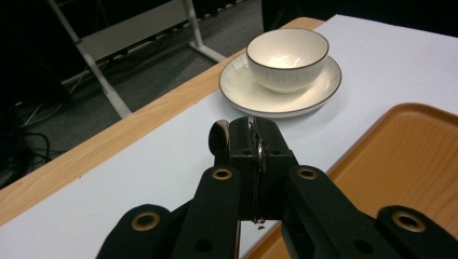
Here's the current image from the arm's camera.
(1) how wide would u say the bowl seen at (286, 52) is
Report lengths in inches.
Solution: It measures about 4.0 in.
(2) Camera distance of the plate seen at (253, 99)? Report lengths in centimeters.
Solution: 36.1 cm from the camera.
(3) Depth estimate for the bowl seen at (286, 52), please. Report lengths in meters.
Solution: Somewhere near 0.371 m.
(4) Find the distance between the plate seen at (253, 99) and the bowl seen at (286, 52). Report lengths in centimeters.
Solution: 9.5 cm
